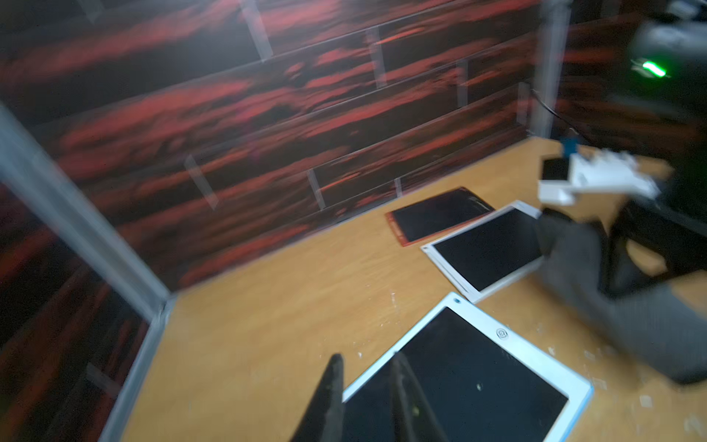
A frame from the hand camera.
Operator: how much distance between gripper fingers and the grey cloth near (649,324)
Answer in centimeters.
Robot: 27.9cm away.
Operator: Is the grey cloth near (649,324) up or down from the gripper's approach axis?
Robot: You'd move down.
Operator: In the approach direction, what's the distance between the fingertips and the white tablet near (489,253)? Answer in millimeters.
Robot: I'd say 306mm.
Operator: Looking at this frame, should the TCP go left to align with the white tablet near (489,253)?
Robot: No
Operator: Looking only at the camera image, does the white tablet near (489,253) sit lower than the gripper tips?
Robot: No.
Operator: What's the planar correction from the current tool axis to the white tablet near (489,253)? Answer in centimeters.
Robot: The gripper should go 22.8cm right and 15.5cm down.
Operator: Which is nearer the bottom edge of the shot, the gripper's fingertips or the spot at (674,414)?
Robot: The spot at (674,414) is closer to the bottom edge than the gripper's fingertips.
